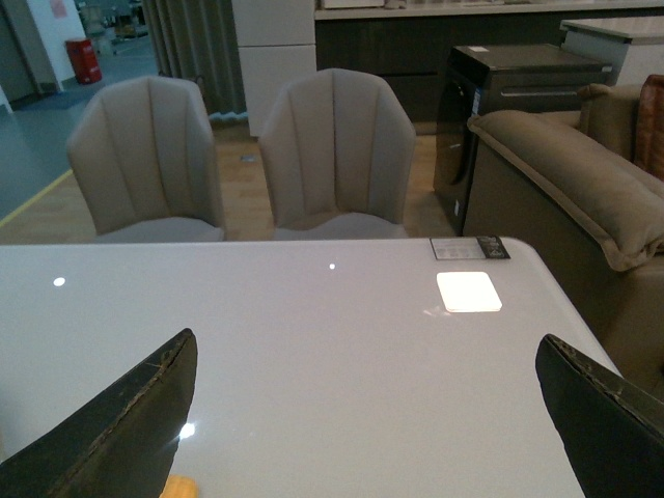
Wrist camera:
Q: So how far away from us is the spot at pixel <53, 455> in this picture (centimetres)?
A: Roughly 6.2 cm
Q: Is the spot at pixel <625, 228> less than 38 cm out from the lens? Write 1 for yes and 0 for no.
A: 0
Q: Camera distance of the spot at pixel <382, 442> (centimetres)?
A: Roughly 47.0 cm
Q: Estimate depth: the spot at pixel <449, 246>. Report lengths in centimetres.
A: Roughly 82.3 cm
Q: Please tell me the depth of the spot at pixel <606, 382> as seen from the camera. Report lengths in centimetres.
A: Roughly 8.0 cm
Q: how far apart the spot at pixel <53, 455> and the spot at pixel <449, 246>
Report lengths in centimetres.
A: Roughly 81.1 cm
